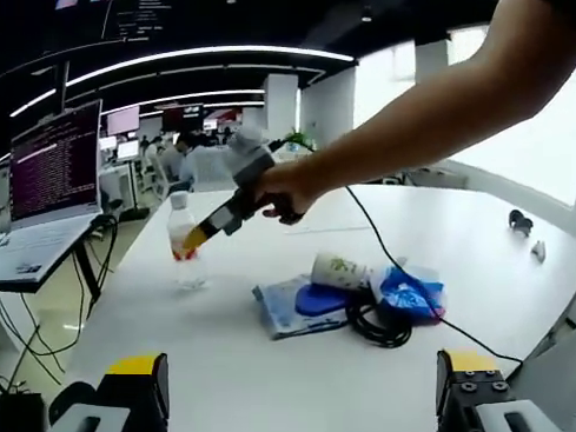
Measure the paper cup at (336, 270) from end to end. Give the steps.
Physical size ≈ 9.4 cm
Endpoints: (314, 266), (368, 277)
Size in the image = √((368 − 314)² + (277 − 266)²) = 55 px
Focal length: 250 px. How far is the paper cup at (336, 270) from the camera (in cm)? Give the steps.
Depth = focal length × physical size ÷ size in the image = 250 × 9.4 ÷ 55 = 42.7 cm
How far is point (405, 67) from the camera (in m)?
2.71
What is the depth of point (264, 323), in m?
0.37
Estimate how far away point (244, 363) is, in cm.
29.8
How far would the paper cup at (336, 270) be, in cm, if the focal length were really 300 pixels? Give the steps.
Depth = focal length × physical size ÷ size in the image = 300 × 9.4 ÷ 55 = 51.3 cm
